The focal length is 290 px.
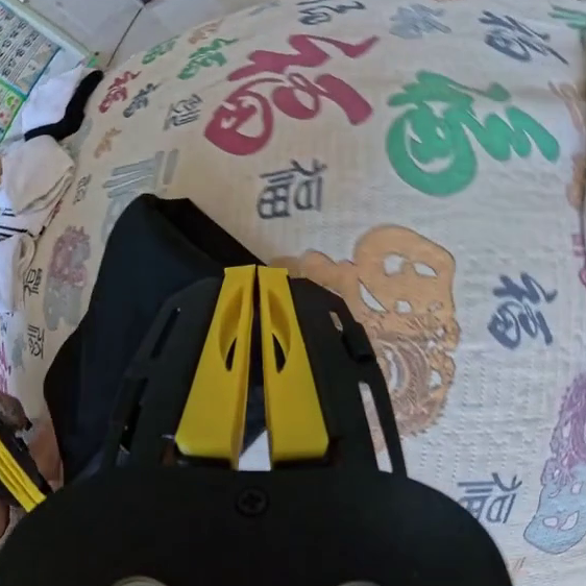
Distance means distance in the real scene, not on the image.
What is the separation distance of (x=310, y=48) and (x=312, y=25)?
0.063 m

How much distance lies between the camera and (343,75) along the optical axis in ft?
0.924

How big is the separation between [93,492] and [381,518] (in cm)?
5.5

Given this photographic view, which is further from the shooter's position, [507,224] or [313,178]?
[313,178]

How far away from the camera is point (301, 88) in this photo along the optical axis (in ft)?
0.975

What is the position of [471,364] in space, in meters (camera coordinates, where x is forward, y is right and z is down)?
(0.204, 0.140, 0.056)

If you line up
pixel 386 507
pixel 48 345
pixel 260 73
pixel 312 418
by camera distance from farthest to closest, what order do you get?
pixel 48 345, pixel 260 73, pixel 312 418, pixel 386 507

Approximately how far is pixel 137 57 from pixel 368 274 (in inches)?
27.79

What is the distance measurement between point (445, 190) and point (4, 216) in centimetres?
96.0

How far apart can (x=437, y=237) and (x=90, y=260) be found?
0.453 m

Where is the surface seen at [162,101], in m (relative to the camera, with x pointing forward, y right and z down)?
(0.386, -0.208, -0.315)

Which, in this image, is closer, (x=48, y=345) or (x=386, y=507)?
(x=386, y=507)

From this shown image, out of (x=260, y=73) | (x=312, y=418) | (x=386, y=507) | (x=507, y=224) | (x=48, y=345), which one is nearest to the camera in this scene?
(x=386, y=507)

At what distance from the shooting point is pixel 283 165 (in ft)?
0.944

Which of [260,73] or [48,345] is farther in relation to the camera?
[48,345]

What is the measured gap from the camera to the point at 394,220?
244 mm

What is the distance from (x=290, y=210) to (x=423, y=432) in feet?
0.746

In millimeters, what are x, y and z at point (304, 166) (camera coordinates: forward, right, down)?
(279, 14, -127)

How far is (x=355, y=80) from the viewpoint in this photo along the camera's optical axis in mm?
275

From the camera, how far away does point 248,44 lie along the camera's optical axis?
351 millimetres

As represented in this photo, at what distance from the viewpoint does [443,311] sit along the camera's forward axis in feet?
0.718

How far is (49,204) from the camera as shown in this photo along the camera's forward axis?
45.3 centimetres

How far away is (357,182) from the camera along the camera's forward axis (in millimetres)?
259
